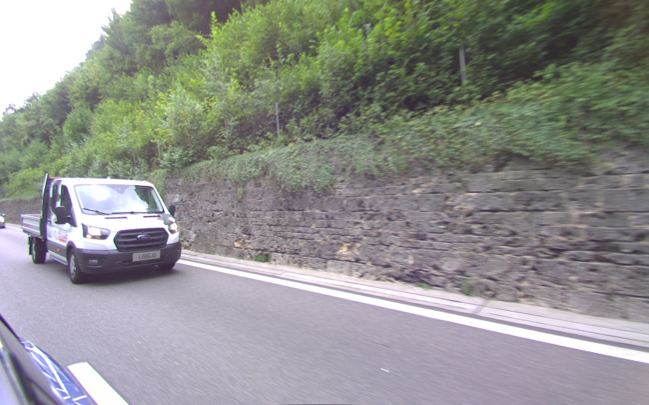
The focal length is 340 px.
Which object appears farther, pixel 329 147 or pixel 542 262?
pixel 329 147

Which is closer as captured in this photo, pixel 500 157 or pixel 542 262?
pixel 542 262

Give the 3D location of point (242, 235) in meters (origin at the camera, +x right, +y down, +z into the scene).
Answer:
(-2.07, 0.90, 9.07)

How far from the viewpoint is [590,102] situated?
15.0ft

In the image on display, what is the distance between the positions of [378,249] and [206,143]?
29.9 feet

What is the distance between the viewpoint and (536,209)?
4898mm

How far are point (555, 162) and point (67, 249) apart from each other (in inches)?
373

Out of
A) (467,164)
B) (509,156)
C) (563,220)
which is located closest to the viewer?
(563,220)

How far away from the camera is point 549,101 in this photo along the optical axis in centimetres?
507

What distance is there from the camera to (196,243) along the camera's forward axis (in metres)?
10.5

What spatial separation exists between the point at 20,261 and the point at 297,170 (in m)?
8.89

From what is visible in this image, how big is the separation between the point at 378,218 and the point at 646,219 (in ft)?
12.3

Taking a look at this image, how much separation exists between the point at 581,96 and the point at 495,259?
101 inches

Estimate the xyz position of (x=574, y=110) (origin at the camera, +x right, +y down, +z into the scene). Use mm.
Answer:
(3620, -1248, 4782)

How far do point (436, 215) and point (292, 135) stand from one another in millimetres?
5060

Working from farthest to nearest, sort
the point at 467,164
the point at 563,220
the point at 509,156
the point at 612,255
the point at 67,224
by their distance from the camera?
the point at 67,224, the point at 467,164, the point at 509,156, the point at 563,220, the point at 612,255

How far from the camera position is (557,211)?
4.68 m

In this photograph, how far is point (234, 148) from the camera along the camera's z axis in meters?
11.8

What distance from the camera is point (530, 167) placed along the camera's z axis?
5.05m

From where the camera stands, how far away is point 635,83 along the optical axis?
4.37 metres

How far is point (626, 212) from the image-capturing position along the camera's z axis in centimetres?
418

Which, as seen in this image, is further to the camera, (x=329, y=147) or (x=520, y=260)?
(x=329, y=147)

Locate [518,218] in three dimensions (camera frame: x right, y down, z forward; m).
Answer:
(2.92, 0.25, 4.95)
